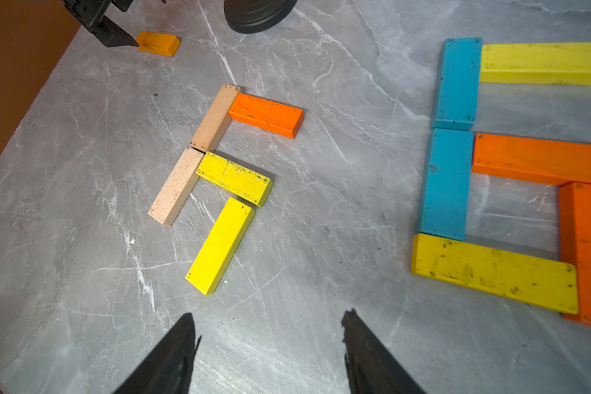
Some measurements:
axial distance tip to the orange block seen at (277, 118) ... 204 mm.
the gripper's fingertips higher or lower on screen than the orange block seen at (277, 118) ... Lower.
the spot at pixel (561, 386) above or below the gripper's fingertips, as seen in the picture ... Below.
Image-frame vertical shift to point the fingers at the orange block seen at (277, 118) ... Up.
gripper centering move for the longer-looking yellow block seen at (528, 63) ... Right by 224 mm; up by 97 mm.
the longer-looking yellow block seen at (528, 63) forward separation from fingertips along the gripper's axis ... 164 mm.
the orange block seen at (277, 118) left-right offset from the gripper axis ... Right by 7 mm.
